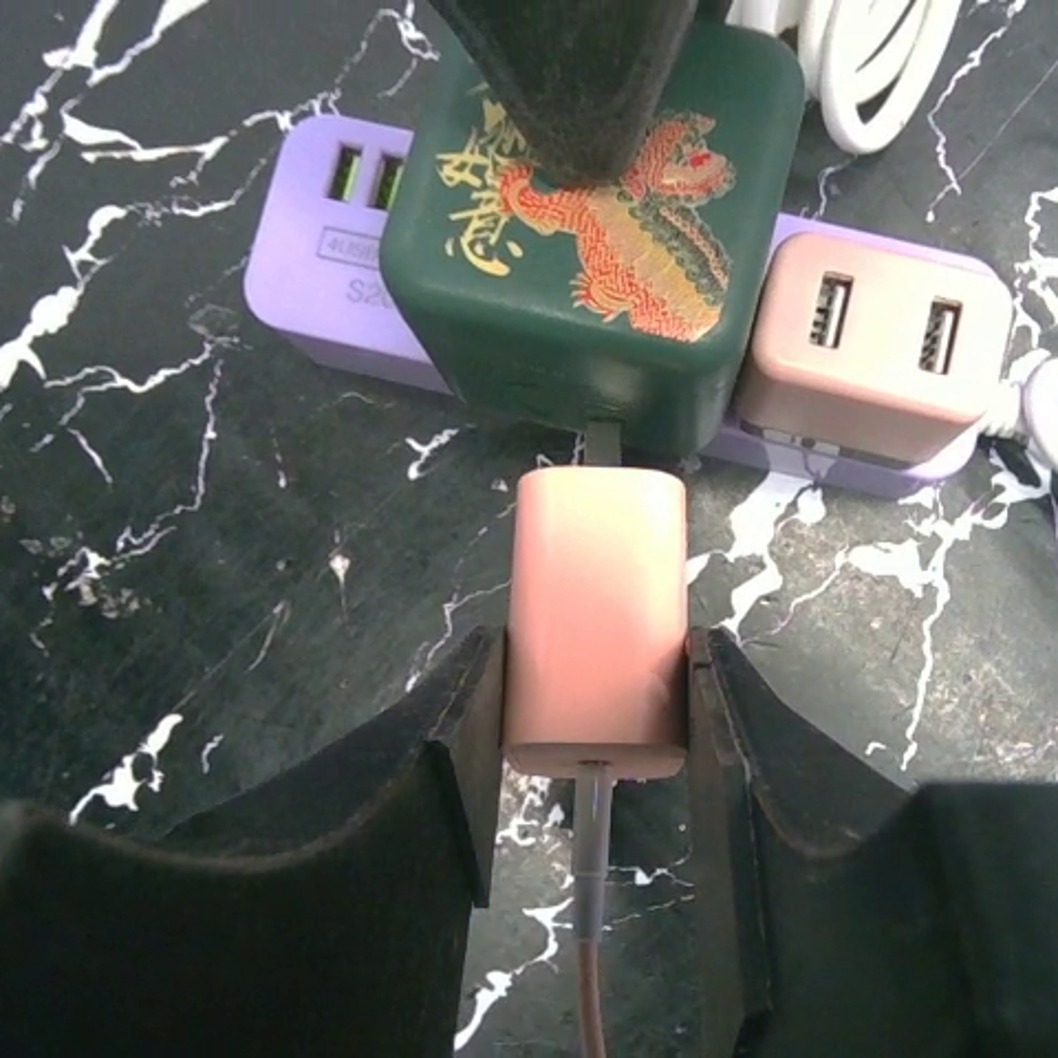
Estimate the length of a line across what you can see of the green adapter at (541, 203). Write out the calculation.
Physical size: about 5.5 cm
Opposite edges: (403, 169), (765, 258)
Apparent size = sqrt((765 - 403)^2 + (258 - 169)^2) = 373 px
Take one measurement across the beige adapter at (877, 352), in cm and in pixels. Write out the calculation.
Physical size: about 3.5 cm
Opposite edges: (853, 450), (902, 251)
Apparent size = sqrt((902 - 853)^2 + (450 - 251)^2) = 205 px
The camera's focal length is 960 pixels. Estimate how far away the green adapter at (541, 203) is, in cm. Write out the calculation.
Depth = focal length * physical size / apparent size = 960 * 5.5 / 373 = 14.2 cm
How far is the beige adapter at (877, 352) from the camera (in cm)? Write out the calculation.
Depth = focal length * physical size / apparent size = 960 * 3.5 / 205 = 16.4 cm
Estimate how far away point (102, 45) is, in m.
0.240
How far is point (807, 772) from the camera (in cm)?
8.8
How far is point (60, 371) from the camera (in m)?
0.234
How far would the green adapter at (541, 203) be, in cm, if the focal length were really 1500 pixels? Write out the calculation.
Depth = focal length * physical size / apparent size = 1500 * 5.5 / 373 = 22.1 cm
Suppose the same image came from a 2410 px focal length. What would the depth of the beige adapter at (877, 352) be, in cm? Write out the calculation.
Depth = focal length * physical size / apparent size = 2410 * 3.5 / 205 = 41.1 cm
